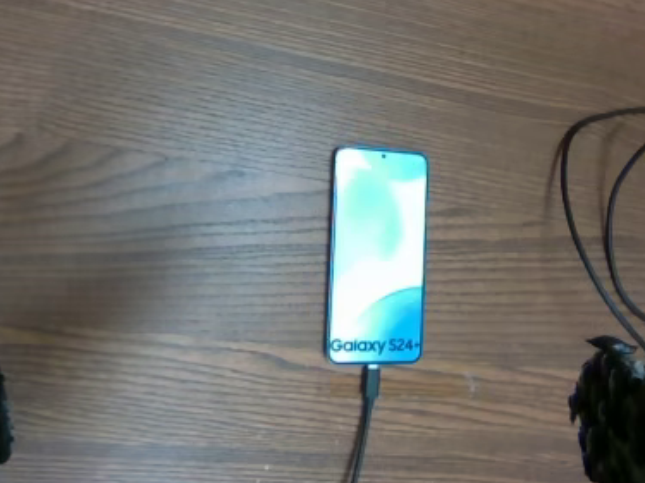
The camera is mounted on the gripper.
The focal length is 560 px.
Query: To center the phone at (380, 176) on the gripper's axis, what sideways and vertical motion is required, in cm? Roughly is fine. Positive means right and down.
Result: 8, 10
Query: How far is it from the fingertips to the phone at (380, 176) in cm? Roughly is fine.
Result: 33
